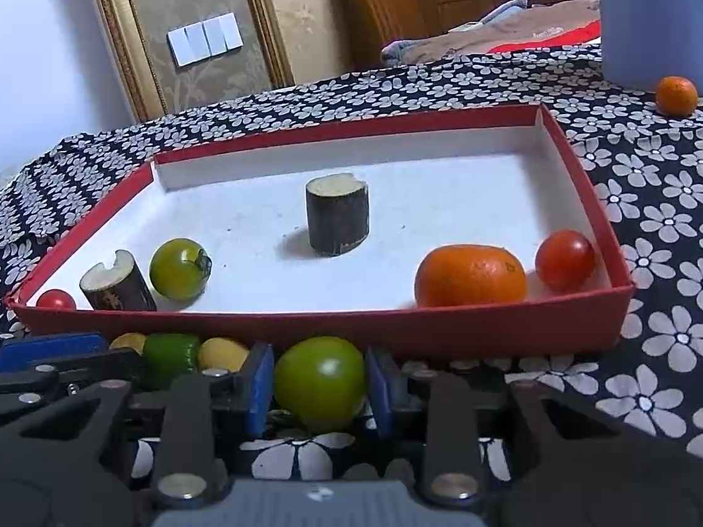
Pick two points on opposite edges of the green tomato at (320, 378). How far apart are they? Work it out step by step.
Real size: about 3.1 cm
Opposite edges: (320, 336), (320, 433)
Size in pixels = 433 - 336 = 97 px
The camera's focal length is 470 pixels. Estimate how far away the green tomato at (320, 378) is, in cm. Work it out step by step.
Depth = focal length * real size / size in pixels = 470 * 3.1 / 97 = 15.0 cm
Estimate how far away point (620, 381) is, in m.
0.14
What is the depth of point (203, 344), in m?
0.18
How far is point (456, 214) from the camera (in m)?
0.26
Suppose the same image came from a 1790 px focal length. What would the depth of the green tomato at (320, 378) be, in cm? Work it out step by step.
Depth = focal length * real size / size in pixels = 1790 * 3.1 / 97 = 57.2 cm
